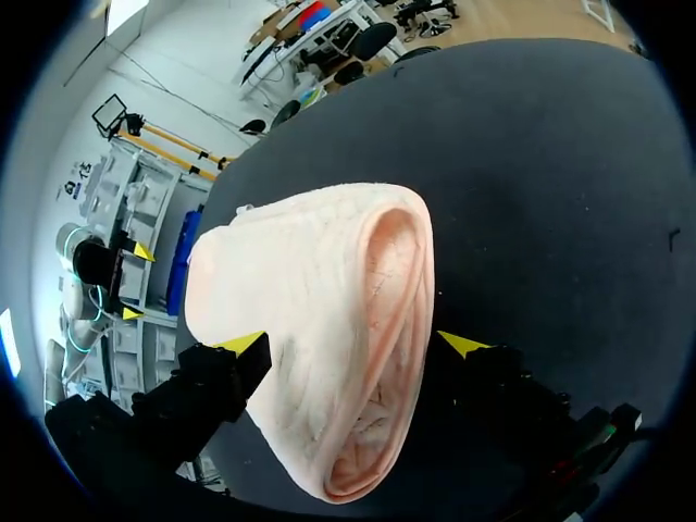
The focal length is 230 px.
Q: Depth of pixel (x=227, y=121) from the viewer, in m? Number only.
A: 1.689
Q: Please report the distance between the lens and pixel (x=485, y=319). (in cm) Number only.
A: 9.0
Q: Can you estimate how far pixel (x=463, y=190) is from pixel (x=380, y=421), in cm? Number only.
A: 12.9
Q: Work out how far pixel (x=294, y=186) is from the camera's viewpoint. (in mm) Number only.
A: 241
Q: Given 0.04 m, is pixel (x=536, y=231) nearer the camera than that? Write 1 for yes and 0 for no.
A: 0
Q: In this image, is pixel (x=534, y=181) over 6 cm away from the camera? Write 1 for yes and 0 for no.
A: 1
